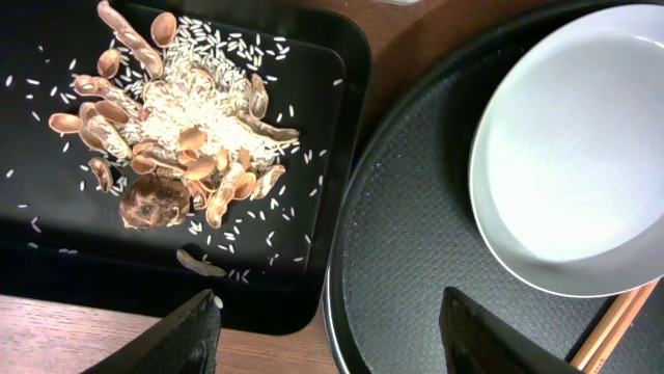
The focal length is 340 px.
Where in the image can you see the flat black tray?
[62, 259]

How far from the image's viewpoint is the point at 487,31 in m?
0.20

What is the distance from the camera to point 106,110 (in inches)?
7.96

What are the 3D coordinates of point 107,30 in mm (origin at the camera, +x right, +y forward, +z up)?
(-134, 198, 93)

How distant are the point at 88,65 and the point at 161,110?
5.1 cm

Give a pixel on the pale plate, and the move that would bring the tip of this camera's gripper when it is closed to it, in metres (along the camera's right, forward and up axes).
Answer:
[581, 156], offset (0.174, 0.137, 0.056)

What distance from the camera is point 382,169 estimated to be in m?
0.23

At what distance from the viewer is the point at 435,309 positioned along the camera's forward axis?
25.2 centimetres

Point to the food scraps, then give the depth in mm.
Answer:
(177, 135), 205 mm

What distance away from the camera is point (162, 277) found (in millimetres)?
228

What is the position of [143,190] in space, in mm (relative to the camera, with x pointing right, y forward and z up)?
(-111, 196, -2)

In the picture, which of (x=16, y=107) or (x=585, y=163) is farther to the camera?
(x=585, y=163)

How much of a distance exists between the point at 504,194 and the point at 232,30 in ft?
0.69

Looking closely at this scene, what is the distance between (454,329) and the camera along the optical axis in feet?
0.28

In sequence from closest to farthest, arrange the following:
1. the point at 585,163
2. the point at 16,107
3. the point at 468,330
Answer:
the point at 468,330 → the point at 16,107 → the point at 585,163

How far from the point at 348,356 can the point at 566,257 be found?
178 millimetres

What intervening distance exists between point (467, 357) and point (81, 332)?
0.28 m

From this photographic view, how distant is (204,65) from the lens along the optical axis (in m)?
0.20

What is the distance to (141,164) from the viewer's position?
8.21 inches
